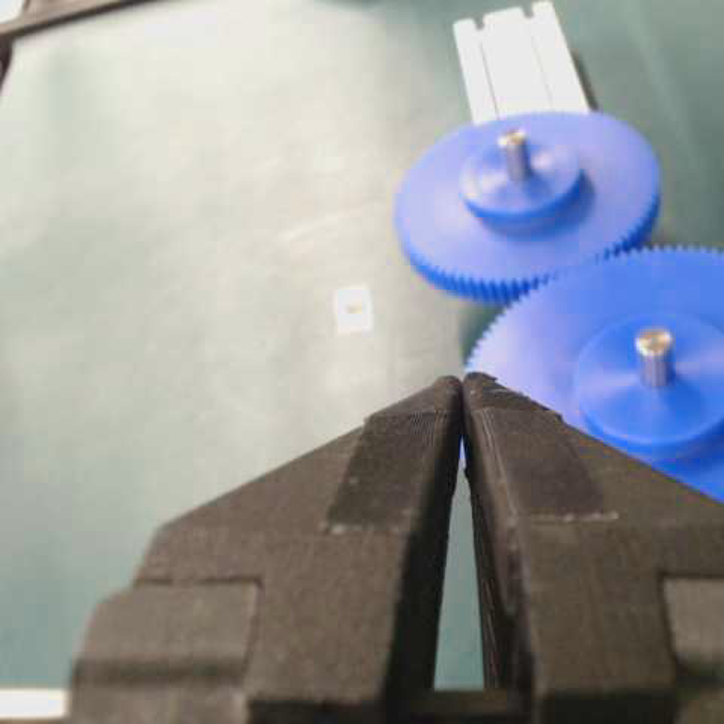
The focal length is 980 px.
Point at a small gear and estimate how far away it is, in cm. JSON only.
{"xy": [518, 199], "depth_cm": 42.7}
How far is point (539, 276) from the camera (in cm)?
40.8
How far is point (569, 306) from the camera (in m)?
0.391
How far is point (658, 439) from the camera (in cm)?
33.2
